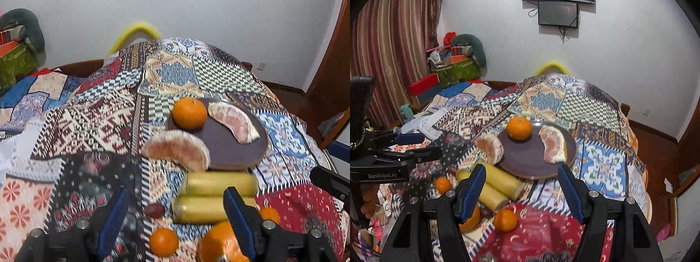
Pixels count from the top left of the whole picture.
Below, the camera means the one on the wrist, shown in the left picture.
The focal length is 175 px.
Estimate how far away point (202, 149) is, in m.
0.244
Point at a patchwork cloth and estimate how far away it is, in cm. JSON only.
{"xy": [85, 122], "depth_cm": 28.5}
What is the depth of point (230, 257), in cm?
13.6
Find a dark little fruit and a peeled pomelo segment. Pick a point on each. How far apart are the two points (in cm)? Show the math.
Dark little fruit: pixel (153, 210), depth ≈ 19.8 cm
Peeled pomelo segment: pixel (233, 123), depth ≈ 32.8 cm
Difference in the image plane ≈ 18.4 cm
Depth difference = 32.8 - 19.8 = 13.0 cm
Total distance = √(difference in the image plane² + depth difference²) = √(18.4² + 13.0²) = 22.5 cm
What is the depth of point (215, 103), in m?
0.358
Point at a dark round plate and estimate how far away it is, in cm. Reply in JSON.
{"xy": [233, 151], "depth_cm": 29.6}
